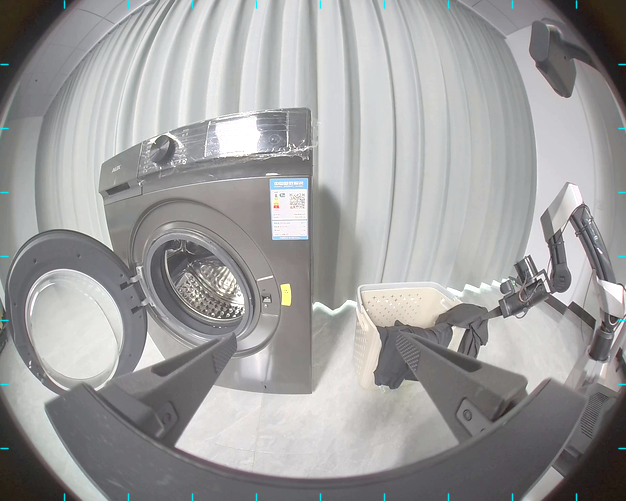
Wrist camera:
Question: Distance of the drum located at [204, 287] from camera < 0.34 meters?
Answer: no

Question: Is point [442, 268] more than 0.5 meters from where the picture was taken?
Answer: yes

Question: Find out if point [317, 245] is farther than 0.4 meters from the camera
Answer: yes

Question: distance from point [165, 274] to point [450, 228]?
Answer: roughly 1.454 meters

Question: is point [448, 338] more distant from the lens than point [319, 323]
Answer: no

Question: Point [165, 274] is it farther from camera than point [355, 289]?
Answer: no

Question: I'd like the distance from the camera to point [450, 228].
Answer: roughly 0.912 meters

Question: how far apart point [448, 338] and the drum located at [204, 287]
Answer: roughly 0.894 meters

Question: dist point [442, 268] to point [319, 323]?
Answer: roughly 0.915 meters

